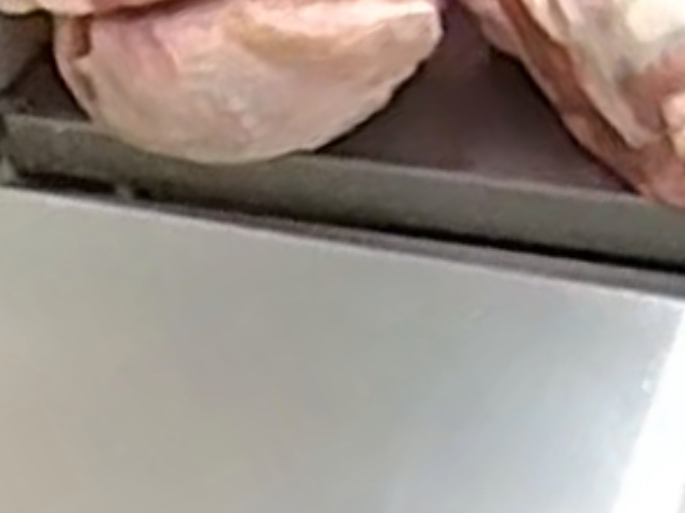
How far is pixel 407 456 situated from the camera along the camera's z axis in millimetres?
442

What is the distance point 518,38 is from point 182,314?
2.154ft

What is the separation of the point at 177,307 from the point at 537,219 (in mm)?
711

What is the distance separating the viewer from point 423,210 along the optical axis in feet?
3.955

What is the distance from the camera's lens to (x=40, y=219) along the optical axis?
0.542 meters

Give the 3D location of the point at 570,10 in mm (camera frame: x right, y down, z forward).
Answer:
(136, -148, 1073)

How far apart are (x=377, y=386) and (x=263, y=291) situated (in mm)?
53

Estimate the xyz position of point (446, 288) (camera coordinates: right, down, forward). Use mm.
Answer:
(29, 9, 505)

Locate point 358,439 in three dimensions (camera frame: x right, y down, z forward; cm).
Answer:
(0.4, 4.6, 44.8)

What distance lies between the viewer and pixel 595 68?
1069 millimetres

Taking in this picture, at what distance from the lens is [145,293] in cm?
50.6

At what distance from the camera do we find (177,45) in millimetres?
1049

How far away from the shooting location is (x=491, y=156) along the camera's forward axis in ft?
4.133

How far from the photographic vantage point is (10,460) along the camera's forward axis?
45.0 centimetres

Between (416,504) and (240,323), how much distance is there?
8.7 cm

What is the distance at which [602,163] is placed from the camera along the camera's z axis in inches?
44.16
